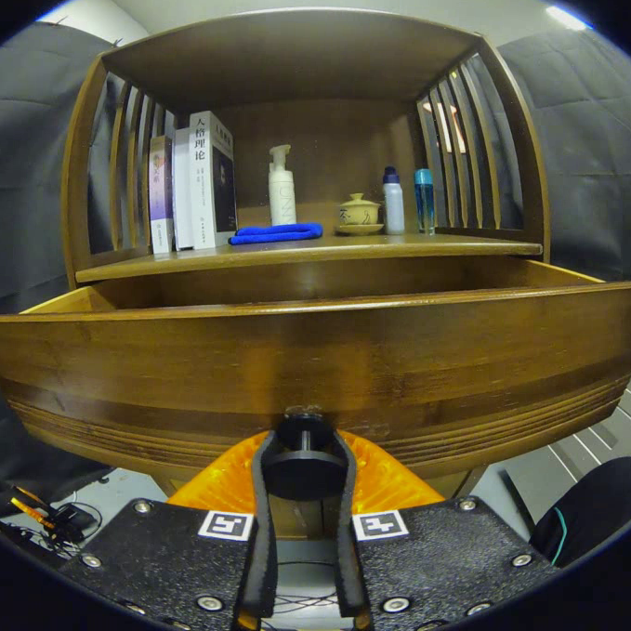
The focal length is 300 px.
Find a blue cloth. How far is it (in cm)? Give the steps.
Position in the image: (284, 232)
Opposite edges: (233, 236), (322, 229)
Size in pixels = √((322 − 233)² + (236 − 229)²) = 89 px
Physical size ≈ 14.1 cm
Distance = focal length × physical size ÷ size in pixels = 300 × 14.1 ÷ 89 = 47.5 cm
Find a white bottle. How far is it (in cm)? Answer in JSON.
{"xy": [281, 183], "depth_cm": 47.7}
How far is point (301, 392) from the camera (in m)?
0.132
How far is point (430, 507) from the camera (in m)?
0.063
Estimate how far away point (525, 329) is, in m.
0.119
